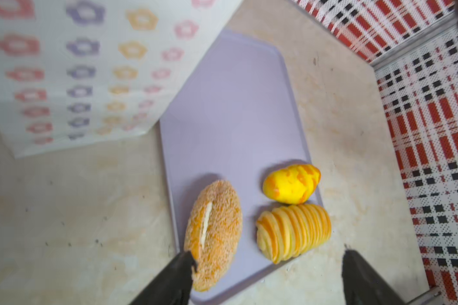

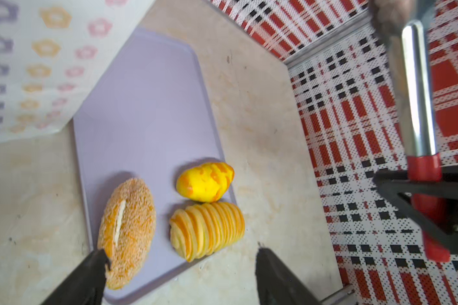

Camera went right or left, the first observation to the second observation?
Right.
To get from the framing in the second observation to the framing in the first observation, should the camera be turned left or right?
Left.
